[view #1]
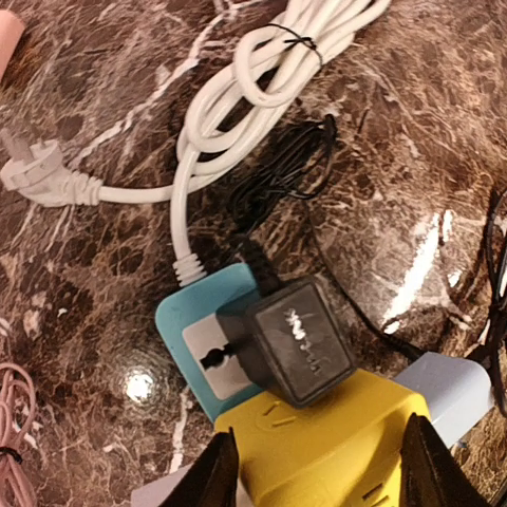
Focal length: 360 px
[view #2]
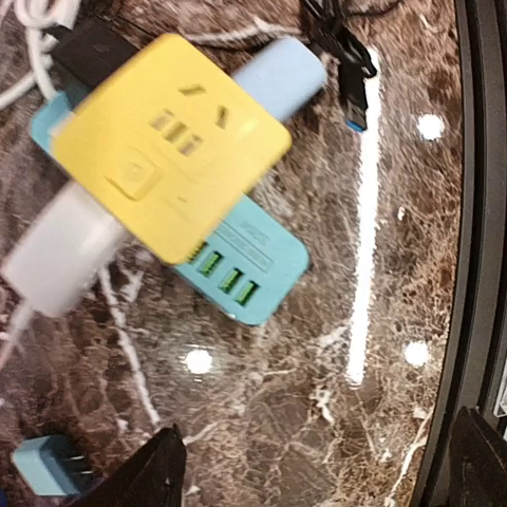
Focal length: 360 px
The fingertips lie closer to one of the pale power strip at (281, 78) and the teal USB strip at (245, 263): the teal USB strip.
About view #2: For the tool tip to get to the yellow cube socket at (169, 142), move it 4.1 centimeters left, 7.7 centimeters up and 4.6 centimeters forward.
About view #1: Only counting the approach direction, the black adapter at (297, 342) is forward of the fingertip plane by 2.2 centimeters.
